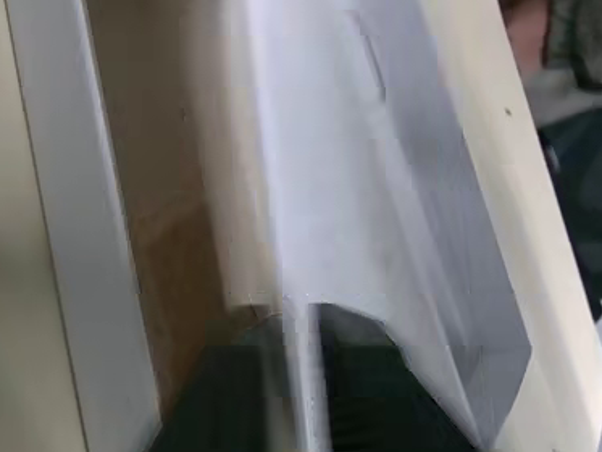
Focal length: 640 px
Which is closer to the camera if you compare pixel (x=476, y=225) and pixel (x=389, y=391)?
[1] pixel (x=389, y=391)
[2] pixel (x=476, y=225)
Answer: 1
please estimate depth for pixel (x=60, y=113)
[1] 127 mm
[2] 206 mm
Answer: 1
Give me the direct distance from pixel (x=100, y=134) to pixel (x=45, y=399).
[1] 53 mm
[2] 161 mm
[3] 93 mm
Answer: 1
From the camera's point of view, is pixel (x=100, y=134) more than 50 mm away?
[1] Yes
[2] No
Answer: 1
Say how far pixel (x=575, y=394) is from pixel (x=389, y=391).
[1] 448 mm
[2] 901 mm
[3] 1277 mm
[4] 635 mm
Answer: 1
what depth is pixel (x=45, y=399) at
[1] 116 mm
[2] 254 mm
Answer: 1
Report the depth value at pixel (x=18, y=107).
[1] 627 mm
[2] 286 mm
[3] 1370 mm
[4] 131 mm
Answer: 4
